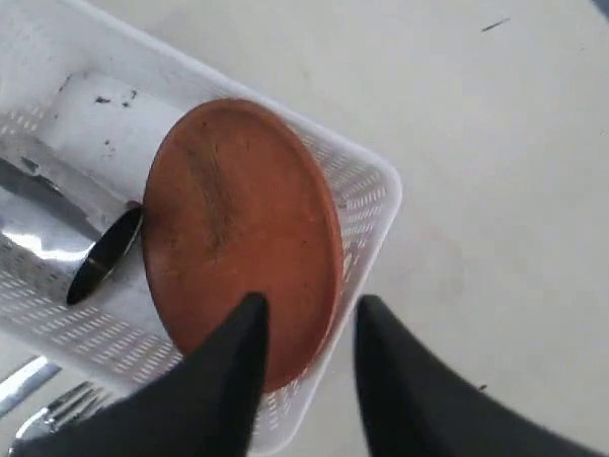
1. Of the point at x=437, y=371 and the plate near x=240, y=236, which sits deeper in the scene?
the plate near x=240, y=236
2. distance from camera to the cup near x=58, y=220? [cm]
24cm
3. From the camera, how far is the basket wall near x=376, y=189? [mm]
326mm
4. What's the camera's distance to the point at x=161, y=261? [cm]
27cm
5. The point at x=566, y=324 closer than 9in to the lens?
no
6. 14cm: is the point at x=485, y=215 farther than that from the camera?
yes
